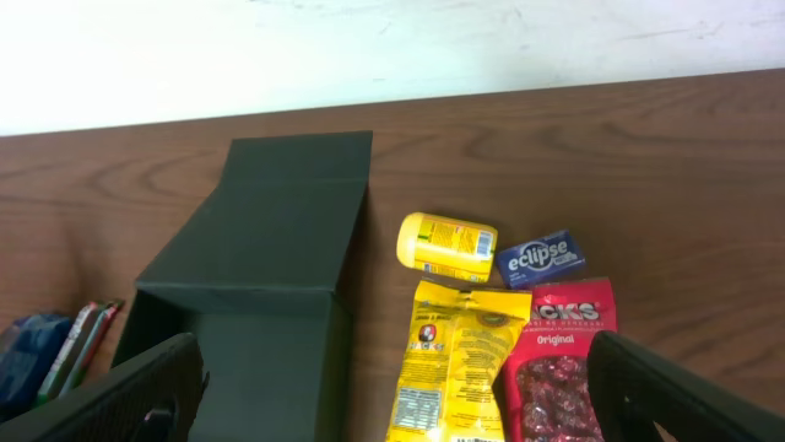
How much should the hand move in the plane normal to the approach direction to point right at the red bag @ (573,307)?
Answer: Right: 16.9 cm, down: 15.6 cm
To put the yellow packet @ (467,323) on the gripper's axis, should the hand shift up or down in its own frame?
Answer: Down
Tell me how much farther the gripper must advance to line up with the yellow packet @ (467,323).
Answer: Approx. 21.1 cm
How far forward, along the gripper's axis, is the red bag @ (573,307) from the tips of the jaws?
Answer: Approx. 22.9 cm
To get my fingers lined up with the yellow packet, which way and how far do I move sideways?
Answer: Right: 6.9 cm
